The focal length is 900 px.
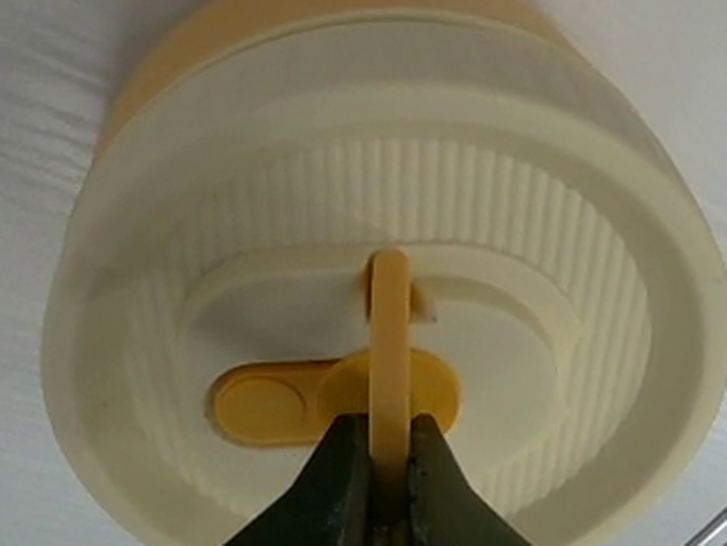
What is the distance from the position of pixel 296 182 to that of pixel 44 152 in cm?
8.4

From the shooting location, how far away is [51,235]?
201 mm

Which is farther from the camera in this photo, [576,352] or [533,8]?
[533,8]

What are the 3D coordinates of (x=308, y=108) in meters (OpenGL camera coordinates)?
(-0.007, 0.022, -0.122)

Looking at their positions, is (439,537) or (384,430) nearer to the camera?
(439,537)

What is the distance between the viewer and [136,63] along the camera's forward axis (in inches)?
7.11

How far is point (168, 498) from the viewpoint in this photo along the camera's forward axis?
15.9cm

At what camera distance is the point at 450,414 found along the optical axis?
0.145 m

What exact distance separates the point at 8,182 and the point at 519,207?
0.115 meters

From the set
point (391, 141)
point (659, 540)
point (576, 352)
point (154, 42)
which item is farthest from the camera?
point (659, 540)

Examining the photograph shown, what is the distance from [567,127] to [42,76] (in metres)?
0.109

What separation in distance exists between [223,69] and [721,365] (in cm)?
9.5

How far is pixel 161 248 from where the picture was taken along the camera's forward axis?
0.440 ft

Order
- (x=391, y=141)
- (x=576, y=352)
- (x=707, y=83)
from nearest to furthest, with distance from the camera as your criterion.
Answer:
1. (x=391, y=141)
2. (x=576, y=352)
3. (x=707, y=83)

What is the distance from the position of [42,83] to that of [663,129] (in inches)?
5.29

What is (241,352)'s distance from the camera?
144 mm

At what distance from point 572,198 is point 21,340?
5.62 inches

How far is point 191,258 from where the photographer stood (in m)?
0.136

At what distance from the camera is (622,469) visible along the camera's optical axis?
160mm

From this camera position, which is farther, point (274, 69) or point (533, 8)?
point (533, 8)

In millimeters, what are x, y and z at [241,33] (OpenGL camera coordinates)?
(-19, 37, -142)

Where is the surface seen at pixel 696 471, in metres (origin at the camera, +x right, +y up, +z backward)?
(0.105, -0.063, -0.277)

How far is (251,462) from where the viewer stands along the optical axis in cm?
15.8
